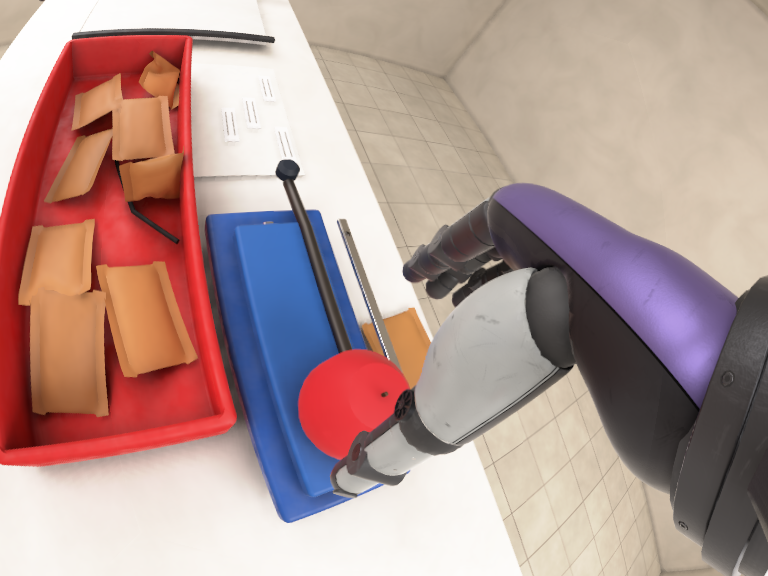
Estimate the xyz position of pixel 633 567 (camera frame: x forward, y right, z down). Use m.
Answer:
(1.661, 1.875, 2.101)

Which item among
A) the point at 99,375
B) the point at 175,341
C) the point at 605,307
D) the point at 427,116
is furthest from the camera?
the point at 427,116

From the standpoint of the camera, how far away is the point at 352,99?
2353mm

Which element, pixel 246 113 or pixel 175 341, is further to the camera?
pixel 246 113

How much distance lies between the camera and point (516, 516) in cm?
147.2

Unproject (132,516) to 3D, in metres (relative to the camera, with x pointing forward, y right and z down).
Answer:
(0.356, -0.362, 0.329)

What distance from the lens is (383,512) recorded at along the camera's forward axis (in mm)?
540

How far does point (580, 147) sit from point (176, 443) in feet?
9.62

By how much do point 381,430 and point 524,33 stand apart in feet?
11.44

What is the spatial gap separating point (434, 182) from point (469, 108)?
1437 mm

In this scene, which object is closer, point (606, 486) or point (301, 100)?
point (301, 100)

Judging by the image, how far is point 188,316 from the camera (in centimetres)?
52.1

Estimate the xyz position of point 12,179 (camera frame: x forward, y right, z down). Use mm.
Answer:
(334, -588, -172)

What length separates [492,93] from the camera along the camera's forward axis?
290.8cm

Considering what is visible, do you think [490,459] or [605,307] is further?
[490,459]

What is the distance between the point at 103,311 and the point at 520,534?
6.302 feet

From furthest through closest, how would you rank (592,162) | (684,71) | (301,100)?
(592,162) → (684,71) → (301,100)

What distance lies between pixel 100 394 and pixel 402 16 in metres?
3.30

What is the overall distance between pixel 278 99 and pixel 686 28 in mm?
2716

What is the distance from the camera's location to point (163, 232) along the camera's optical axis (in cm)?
53.1

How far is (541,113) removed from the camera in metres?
2.55

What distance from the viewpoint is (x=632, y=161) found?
2019 millimetres

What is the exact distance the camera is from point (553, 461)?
1743 mm
